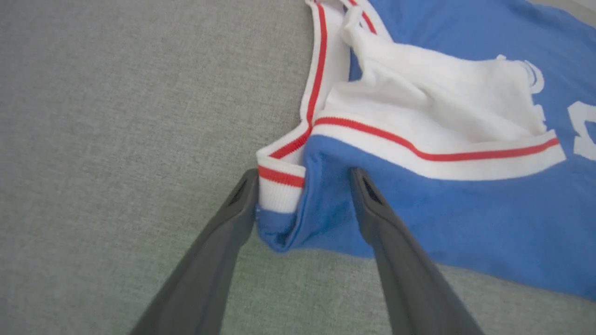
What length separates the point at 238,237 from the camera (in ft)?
0.26

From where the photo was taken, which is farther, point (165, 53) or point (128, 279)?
point (165, 53)

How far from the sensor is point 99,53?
141mm

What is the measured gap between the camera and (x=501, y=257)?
0.408 ft

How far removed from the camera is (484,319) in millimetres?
118

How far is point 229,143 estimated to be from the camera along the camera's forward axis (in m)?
0.13

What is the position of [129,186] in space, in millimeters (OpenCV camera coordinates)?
(-88, 15, 117)

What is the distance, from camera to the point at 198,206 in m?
0.12

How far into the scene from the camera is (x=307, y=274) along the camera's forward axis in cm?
11.5

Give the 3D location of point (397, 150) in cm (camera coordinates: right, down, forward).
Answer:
(5.2, -0.4, 11.8)

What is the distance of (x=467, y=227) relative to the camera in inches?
4.96

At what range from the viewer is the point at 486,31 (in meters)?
0.17

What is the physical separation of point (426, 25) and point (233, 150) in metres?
0.17

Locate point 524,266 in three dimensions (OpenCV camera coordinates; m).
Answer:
(0.132, 0.063, 0.124)

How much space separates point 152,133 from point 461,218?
0.598 feet

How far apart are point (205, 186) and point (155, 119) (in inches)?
1.96

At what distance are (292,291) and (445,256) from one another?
3.34 inches

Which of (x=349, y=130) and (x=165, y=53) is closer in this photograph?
(x=349, y=130)

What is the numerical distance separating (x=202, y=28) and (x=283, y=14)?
0.06 m

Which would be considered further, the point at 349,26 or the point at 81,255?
the point at 349,26

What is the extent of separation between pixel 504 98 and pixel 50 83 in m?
0.29
